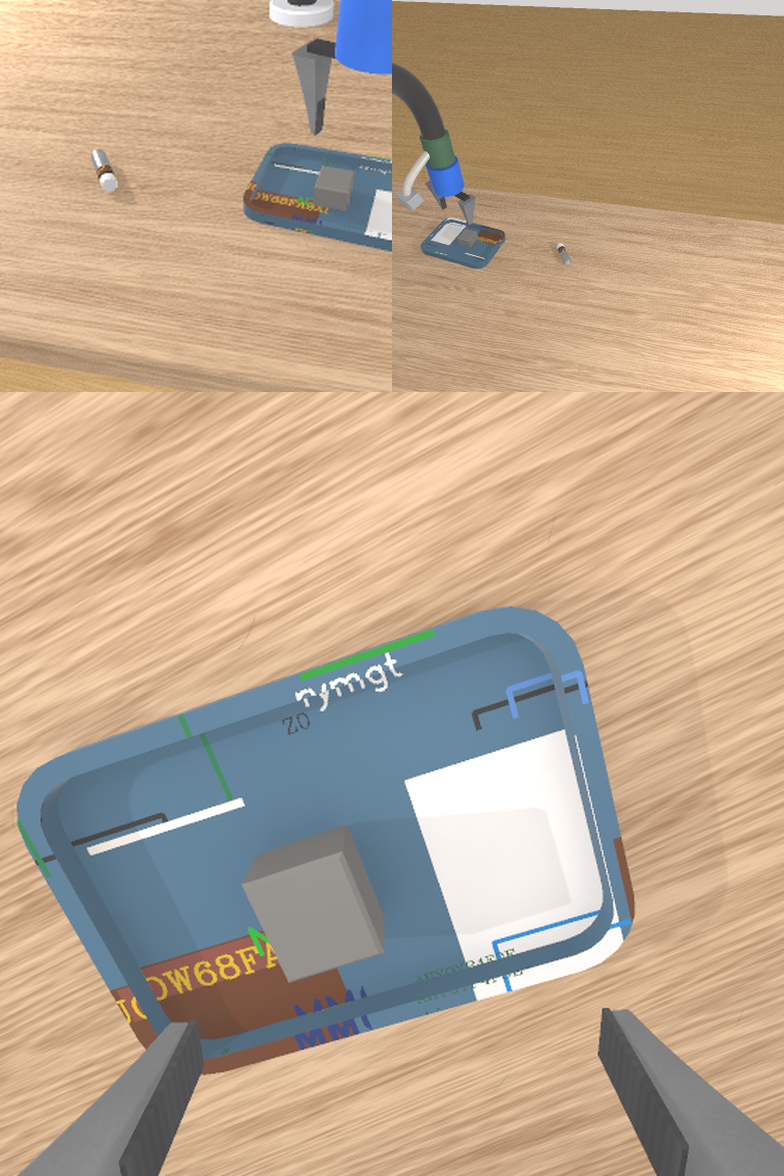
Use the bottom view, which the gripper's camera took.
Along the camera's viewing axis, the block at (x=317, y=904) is 137 mm out.
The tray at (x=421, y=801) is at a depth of 151 mm.
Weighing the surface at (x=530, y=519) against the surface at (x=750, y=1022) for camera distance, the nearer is the surface at (x=530, y=519).
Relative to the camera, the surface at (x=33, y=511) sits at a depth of 131 mm.
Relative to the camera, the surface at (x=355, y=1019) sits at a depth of 162 mm.
